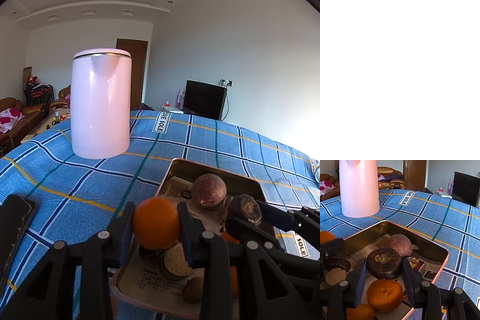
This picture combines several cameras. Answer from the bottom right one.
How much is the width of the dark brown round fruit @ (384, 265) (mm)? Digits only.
36
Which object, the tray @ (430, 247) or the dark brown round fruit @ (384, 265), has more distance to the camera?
tray
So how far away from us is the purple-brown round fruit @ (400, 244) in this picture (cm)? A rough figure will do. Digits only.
18
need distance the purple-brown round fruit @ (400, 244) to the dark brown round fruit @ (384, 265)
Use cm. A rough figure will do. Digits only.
7
